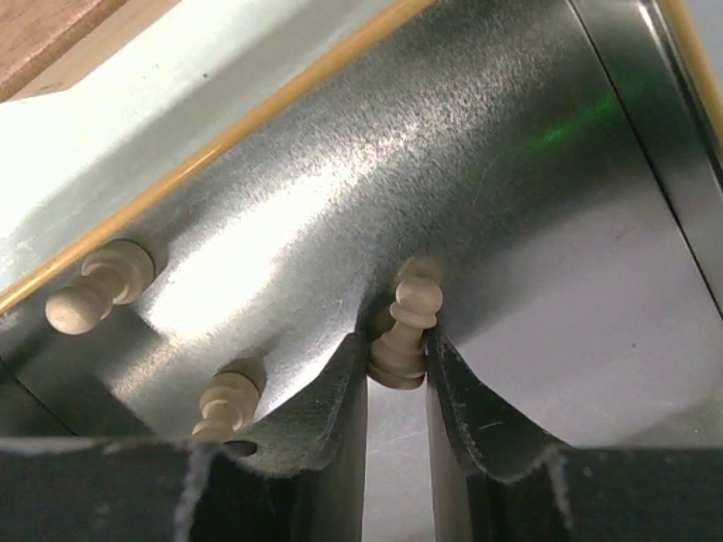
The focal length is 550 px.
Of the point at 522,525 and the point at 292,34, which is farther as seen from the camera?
the point at 292,34

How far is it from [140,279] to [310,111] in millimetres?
60

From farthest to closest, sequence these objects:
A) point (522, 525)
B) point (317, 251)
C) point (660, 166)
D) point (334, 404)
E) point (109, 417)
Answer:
point (109, 417) > point (317, 251) > point (660, 166) > point (334, 404) > point (522, 525)

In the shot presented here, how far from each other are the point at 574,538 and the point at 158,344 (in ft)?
0.480

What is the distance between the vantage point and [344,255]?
0.142 m

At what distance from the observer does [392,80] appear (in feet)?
0.404

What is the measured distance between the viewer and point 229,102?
0.437ft

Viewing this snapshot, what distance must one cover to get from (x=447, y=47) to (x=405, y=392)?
9.2cm

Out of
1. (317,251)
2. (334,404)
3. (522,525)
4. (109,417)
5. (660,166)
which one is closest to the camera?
(522,525)

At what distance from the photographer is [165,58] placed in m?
0.131

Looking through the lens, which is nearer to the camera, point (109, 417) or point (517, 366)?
point (517, 366)

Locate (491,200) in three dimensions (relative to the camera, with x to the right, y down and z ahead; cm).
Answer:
(3.1, -1.7, 13.2)

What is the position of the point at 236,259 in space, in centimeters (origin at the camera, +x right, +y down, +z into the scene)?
(-3.2, -0.3, 14.5)

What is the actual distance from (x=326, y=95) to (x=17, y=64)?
6.0 centimetres

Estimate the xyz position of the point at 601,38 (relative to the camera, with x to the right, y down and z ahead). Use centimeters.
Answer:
(5.0, -4.9, 11.3)

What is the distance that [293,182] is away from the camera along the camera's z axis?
0.444ft

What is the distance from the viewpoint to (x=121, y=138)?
0.459 ft

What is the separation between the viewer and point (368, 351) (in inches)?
5.49

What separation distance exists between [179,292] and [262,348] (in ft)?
0.088

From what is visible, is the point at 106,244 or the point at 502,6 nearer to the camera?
the point at 502,6

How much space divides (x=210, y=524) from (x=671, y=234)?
0.131 m

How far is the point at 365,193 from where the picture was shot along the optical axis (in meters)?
0.135

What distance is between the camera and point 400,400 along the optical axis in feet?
0.522
